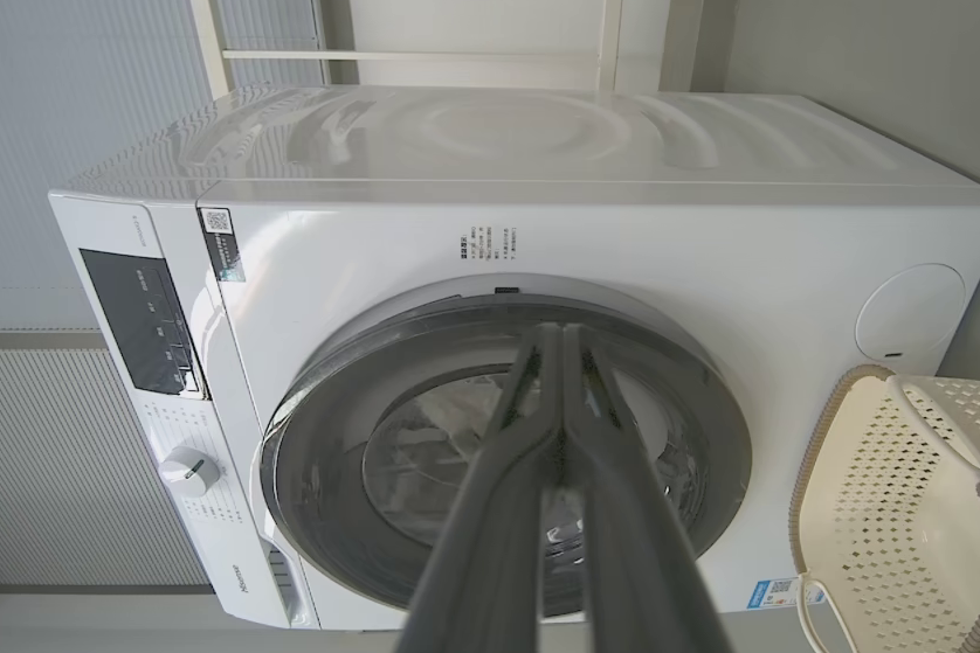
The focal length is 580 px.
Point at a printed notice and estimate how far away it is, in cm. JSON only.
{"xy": [490, 241], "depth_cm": 45.3}
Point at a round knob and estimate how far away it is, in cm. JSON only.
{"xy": [188, 469], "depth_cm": 54.4}
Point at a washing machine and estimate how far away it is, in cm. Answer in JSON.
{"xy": [329, 244], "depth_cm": 44.4}
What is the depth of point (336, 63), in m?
1.11
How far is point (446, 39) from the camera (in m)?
1.11
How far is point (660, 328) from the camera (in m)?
0.45
